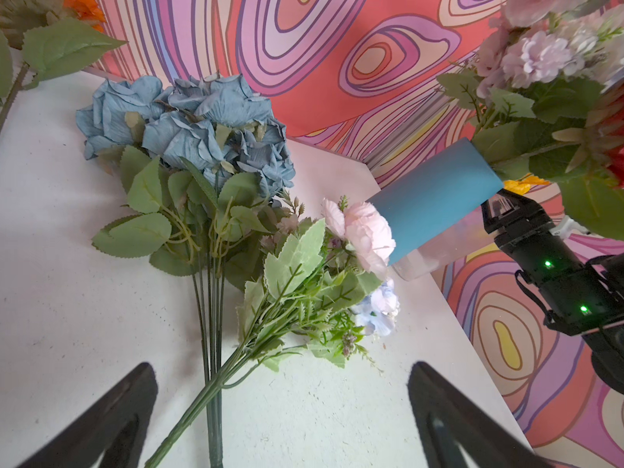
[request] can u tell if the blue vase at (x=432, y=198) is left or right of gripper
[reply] right
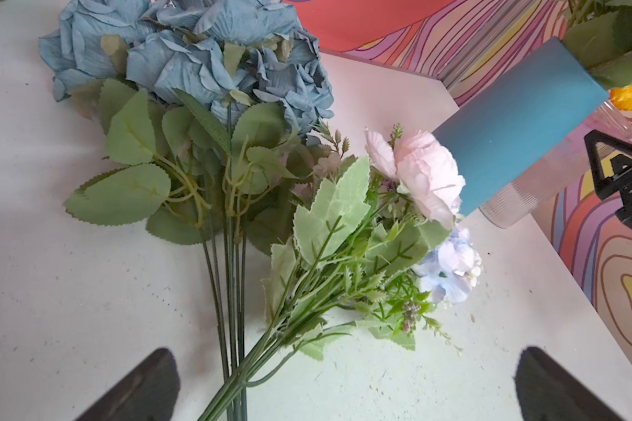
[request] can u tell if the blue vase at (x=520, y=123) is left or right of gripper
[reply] right
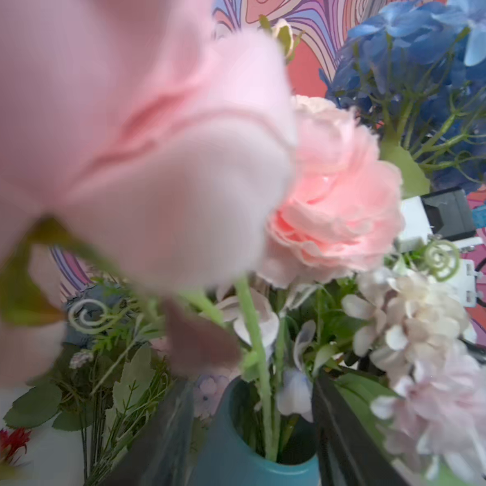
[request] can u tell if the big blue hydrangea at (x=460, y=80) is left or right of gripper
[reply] right
